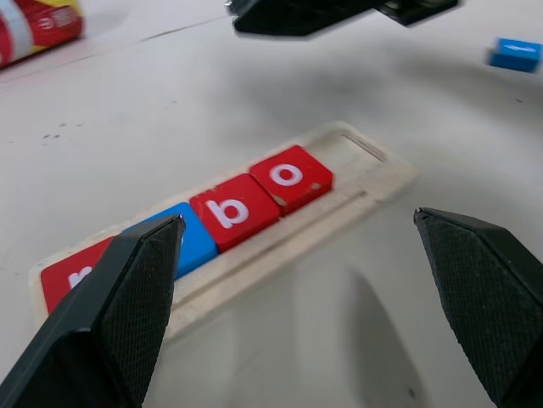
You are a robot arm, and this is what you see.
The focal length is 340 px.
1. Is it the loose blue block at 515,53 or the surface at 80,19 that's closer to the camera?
loose blue block at 515,53
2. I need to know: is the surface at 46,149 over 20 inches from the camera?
no
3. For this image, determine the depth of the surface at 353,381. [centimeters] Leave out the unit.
10.6
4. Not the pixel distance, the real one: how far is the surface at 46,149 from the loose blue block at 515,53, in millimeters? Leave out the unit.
313
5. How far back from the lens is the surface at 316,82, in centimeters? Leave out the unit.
23.3
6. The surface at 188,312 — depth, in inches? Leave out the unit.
4.8
